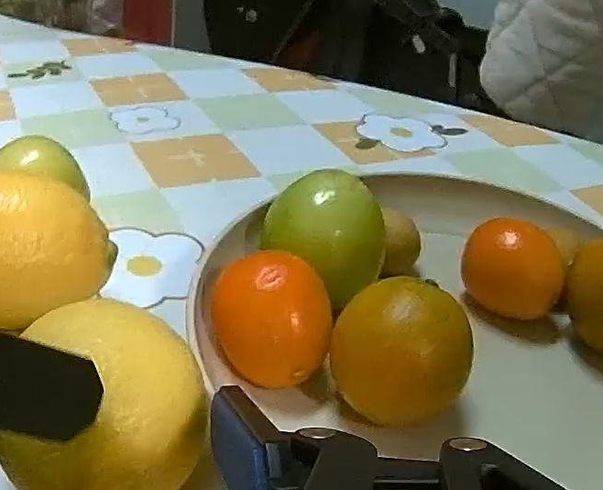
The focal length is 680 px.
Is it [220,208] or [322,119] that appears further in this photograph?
[322,119]

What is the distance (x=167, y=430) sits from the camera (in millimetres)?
139

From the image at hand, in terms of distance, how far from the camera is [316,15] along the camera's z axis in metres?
1.228

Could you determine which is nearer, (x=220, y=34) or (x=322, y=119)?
(x=322, y=119)

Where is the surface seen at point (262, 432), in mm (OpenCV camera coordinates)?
(-6, 32, 114)

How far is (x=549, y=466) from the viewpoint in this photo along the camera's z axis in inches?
7.83

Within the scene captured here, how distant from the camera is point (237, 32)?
54.69 inches

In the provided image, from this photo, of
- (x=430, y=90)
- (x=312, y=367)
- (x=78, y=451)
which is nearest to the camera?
(x=78, y=451)

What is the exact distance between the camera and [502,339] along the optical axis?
24.9 cm

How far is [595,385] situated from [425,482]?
0.165m

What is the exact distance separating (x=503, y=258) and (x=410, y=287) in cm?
6.3

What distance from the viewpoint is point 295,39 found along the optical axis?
1291 millimetres

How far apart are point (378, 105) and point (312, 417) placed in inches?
11.16

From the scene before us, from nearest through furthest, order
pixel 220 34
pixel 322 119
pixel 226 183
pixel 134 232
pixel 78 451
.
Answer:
pixel 78 451, pixel 134 232, pixel 226 183, pixel 322 119, pixel 220 34

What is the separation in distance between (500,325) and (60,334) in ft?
0.565

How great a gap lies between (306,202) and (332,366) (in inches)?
2.35

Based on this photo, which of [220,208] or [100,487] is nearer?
[100,487]

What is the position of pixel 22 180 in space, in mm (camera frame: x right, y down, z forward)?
(-91, -22, 212)

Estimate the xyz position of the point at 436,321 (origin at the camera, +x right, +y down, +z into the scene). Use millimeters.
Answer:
(39, 21, 193)

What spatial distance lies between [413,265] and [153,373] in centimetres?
16.0

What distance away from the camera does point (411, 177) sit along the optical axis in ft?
0.986

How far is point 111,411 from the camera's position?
0.136m

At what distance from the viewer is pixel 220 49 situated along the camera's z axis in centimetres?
145.9
